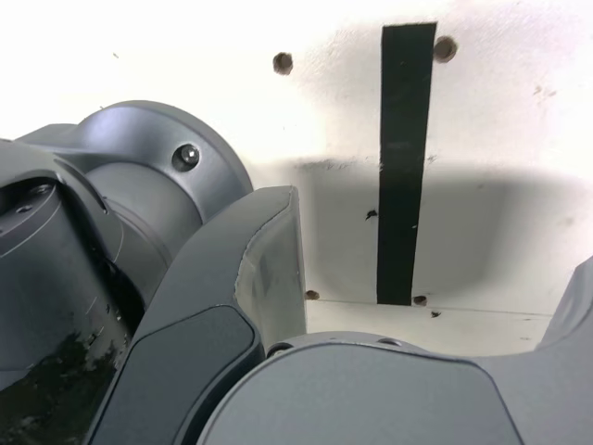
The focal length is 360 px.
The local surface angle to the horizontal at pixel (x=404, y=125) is 0 degrees.
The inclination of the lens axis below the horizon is 54 degrees.
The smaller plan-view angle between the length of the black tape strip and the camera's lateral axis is 84 degrees.
